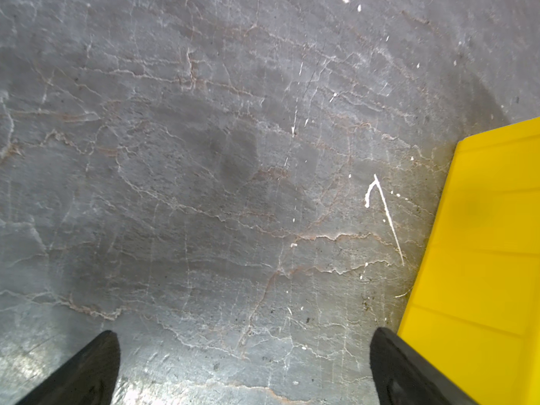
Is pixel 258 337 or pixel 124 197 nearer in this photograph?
pixel 124 197

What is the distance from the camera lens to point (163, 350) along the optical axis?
0.406 ft

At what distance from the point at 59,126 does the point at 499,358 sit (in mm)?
247

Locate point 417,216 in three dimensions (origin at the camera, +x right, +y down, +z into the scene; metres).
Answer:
(0.119, 0.011, 0.224)

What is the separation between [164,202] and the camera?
0.426ft

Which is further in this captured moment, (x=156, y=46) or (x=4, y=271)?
(x=156, y=46)

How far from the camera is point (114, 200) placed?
11.9 centimetres

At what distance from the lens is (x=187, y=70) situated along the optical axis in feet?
0.47

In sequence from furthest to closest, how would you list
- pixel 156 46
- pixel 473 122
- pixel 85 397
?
pixel 473 122, pixel 156 46, pixel 85 397

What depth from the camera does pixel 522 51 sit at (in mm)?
348

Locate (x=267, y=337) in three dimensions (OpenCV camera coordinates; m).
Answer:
(-0.002, 0.074, 0.151)

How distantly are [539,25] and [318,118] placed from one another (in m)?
0.41

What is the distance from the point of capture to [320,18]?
192 millimetres

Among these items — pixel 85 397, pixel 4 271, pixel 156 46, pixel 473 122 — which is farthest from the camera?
pixel 473 122

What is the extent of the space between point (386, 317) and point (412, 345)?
2.2 cm

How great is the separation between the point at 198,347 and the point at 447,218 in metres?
0.21

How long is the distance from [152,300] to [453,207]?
232 millimetres

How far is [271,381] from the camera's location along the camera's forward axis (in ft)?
0.49

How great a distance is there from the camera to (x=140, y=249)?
123mm

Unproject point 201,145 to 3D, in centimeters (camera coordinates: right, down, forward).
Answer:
(-3.9, -3.0, 14.2)

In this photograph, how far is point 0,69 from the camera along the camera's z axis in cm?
10.1

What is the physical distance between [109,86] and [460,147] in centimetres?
28.1

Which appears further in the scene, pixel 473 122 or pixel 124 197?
pixel 473 122
